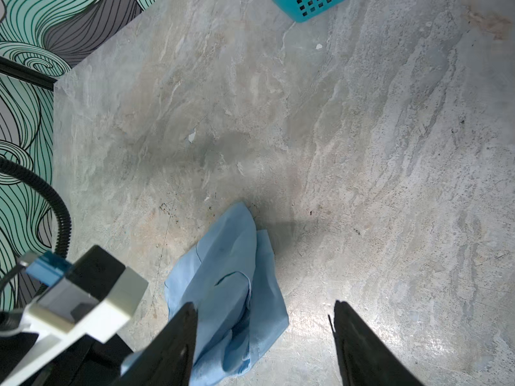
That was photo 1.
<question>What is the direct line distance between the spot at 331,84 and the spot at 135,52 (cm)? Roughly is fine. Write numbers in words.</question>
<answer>Forty-six centimetres.</answer>
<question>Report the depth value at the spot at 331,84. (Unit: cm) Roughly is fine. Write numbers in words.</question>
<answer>Twenty-eight centimetres.</answer>
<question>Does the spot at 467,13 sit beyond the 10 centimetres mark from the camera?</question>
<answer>Yes.</answer>
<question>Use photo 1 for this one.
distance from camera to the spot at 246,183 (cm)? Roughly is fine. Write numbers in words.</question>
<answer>Thirty-four centimetres.</answer>
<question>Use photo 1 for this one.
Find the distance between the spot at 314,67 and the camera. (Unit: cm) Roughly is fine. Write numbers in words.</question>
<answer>Twenty-nine centimetres.</answer>
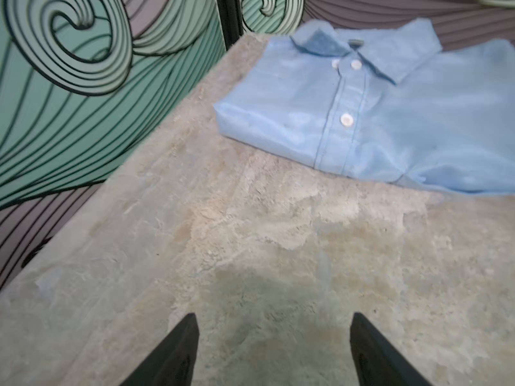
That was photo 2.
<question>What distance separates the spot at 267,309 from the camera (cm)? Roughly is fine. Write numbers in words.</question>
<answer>Fourteen centimetres.</answer>
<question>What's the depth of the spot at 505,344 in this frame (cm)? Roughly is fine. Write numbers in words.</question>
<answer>Eleven centimetres.</answer>
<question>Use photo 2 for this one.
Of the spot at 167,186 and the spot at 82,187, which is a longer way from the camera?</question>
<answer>The spot at 82,187.</answer>
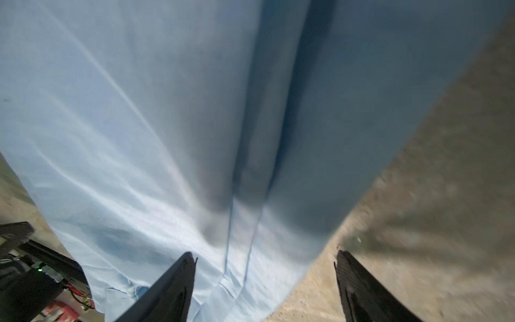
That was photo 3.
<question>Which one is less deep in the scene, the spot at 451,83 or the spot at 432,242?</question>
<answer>The spot at 451,83.</answer>
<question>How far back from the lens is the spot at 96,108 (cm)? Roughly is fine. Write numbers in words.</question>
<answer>Eight centimetres.</answer>
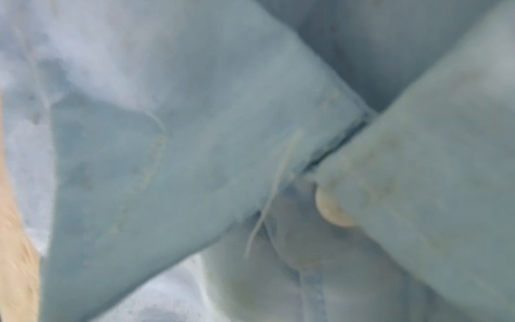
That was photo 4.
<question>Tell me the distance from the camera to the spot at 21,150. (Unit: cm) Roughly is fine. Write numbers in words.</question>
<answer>Sixteen centimetres.</answer>
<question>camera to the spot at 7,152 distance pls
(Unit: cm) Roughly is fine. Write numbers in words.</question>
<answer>Seventeen centimetres.</answer>
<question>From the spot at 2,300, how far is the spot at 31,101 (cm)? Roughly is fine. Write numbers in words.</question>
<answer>Fourteen centimetres.</answer>
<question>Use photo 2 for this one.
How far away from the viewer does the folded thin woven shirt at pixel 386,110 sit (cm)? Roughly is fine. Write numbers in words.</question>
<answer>Nineteen centimetres.</answer>
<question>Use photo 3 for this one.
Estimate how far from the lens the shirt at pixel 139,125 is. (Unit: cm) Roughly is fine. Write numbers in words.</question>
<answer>Eight centimetres.</answer>
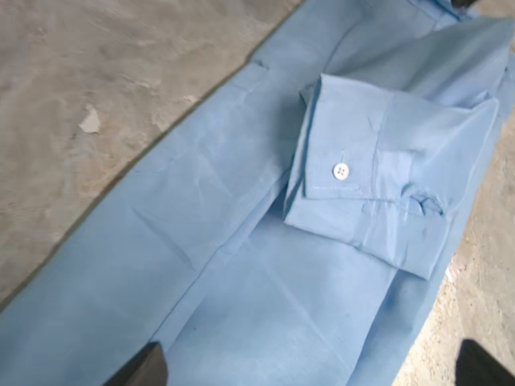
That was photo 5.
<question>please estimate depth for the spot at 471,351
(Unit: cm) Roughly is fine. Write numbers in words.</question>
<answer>Eight centimetres.</answer>
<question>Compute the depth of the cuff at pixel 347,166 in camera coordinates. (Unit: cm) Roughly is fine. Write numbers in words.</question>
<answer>Twenty-three centimetres.</answer>
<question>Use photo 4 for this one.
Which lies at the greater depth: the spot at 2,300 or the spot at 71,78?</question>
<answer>The spot at 2,300.</answer>
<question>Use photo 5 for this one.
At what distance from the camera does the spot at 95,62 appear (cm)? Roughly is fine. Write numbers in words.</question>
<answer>Thirty-one centimetres.</answer>
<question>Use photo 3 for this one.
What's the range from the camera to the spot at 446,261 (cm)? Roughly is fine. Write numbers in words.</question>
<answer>Eight centimetres.</answer>
